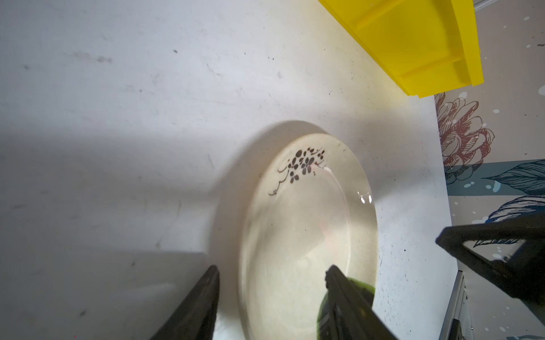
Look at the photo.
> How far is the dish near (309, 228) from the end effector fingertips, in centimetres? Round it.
About 6cm
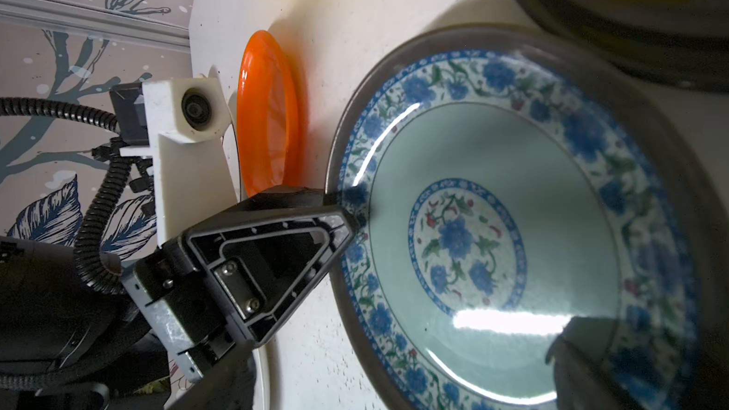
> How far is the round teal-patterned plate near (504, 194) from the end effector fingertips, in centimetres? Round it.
About 6cm
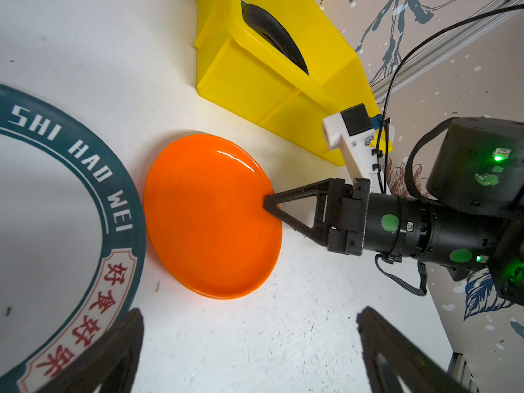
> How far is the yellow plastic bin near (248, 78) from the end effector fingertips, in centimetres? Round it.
About 22cm
